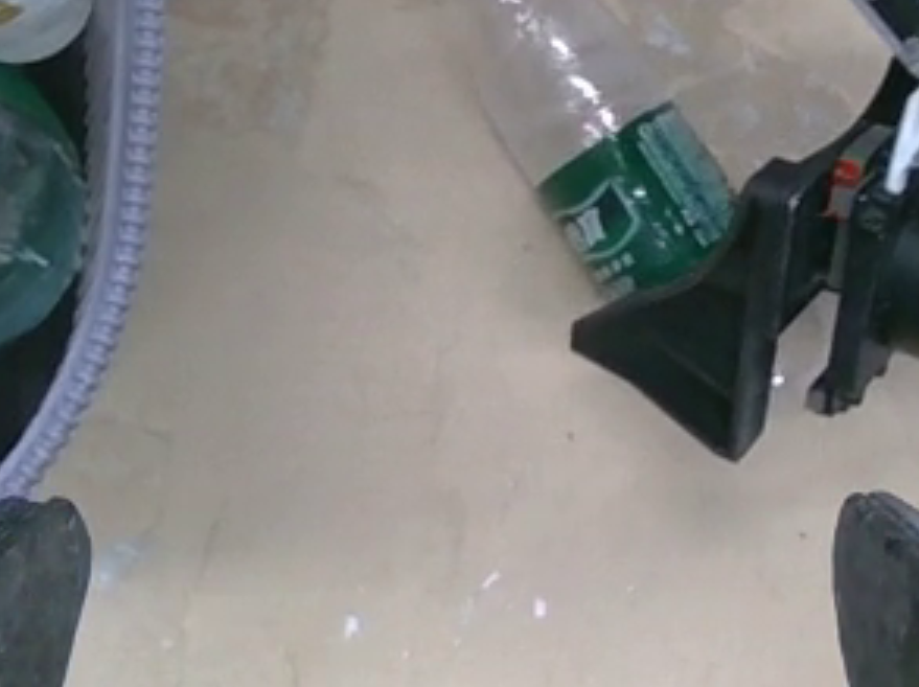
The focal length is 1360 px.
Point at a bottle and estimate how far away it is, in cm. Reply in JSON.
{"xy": [606, 152], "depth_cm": 48.0}
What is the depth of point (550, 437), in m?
0.52
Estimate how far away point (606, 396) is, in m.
0.53
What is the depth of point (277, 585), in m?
0.48
